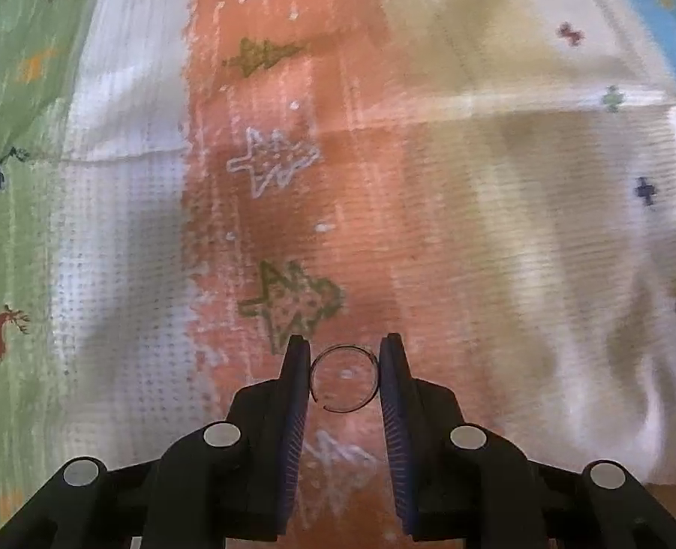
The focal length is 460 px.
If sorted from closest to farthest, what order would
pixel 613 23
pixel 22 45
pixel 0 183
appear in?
pixel 0 183
pixel 22 45
pixel 613 23

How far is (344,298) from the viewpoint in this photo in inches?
7.33

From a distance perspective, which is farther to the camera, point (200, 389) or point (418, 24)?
point (418, 24)

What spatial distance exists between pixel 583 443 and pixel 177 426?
167mm

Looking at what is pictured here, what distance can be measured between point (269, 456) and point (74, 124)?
8.10 inches

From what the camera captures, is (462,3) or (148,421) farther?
(462,3)

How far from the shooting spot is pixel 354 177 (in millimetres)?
203

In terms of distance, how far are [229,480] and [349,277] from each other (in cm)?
12.7

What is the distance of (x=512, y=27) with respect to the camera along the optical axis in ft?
0.767

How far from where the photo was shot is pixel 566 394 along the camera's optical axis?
0.579 feet

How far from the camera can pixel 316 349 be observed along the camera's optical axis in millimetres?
179

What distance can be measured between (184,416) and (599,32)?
1.061 feet

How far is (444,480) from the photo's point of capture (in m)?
0.071

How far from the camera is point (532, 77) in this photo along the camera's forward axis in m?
0.221

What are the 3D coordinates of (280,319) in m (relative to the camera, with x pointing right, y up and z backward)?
(-0.023, -0.018, -0.181)

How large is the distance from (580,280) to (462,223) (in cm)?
6.2

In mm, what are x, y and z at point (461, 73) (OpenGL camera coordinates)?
(65, 105, -220)

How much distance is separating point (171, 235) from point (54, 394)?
0.285 feet

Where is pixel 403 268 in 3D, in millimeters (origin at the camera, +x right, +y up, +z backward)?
(27, 3, -192)

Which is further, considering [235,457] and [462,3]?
[462,3]

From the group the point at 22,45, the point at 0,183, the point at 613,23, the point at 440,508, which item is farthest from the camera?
the point at 613,23

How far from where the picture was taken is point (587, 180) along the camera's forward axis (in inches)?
8.08

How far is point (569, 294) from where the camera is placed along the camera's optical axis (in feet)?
0.622
